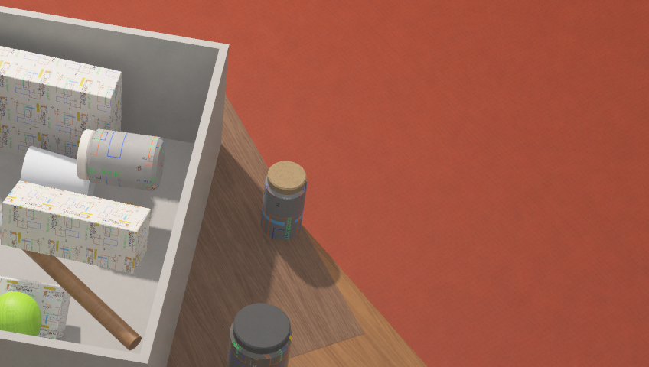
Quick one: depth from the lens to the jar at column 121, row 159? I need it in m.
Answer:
2.44m.
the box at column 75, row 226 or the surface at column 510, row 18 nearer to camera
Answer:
The box at column 75, row 226.
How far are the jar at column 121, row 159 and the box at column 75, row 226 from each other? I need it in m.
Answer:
0.20m.
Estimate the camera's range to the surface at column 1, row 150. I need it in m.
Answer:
2.62m.
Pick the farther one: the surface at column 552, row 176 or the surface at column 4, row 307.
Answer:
The surface at column 552, row 176.
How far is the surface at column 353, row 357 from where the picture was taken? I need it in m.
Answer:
2.43m.
